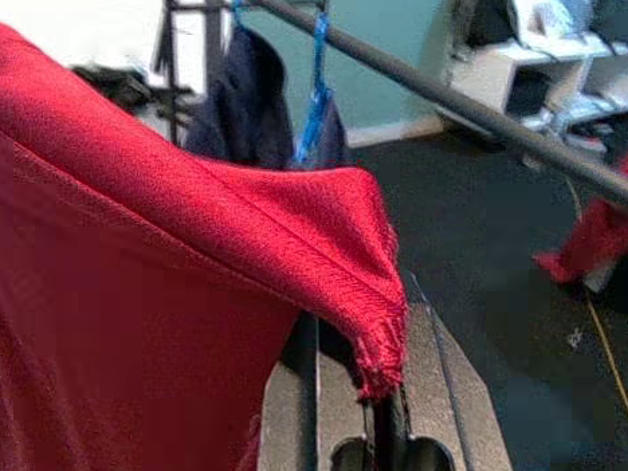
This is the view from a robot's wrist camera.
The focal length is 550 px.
The estimated depth of pixel (10, 134) from the camera is 128 millimetres.
The distance between the camera and pixel (192, 219) comes out to 92 millimetres.
The camera is separated from pixel (230, 112) by 638 millimetres.
In camera coordinates, pixel (473, 458) has a depth of 68 millimetres.
Of pixel (443, 356) and pixel (173, 152), the one with the larger depth is pixel (173, 152).
In this image, the depth of pixel (274, 408) is roughly 73 millimetres.
